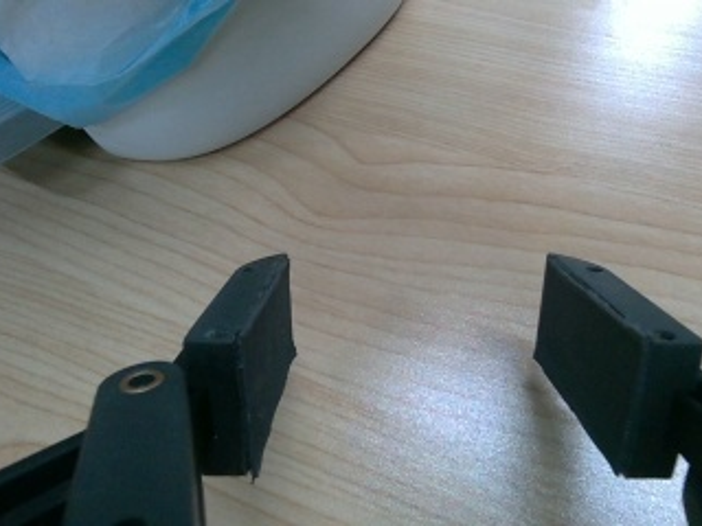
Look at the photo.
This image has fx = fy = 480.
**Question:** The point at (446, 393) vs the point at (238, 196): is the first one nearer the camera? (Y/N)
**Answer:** Y

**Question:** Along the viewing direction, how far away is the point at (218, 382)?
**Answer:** 6.9cm

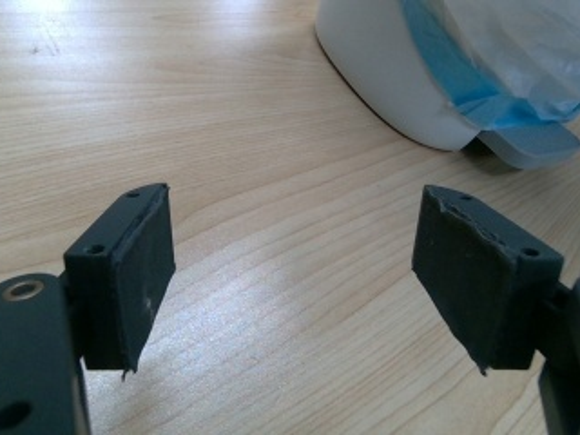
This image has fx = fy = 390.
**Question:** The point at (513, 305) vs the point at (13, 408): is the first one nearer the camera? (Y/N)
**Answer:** N

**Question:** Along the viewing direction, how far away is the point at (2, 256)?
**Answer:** 13.9cm

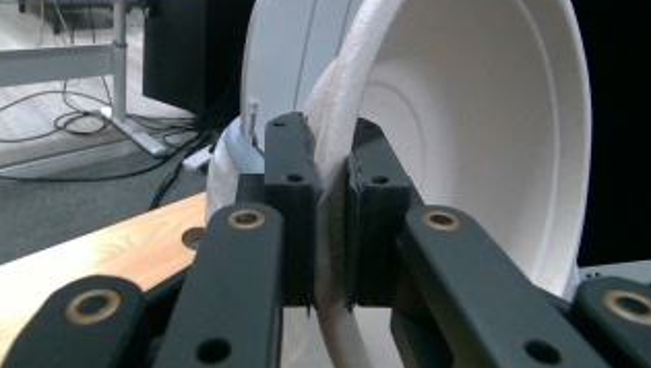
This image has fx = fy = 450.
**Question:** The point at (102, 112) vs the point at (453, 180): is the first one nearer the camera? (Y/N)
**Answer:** N

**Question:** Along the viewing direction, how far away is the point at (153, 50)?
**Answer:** 195.1cm

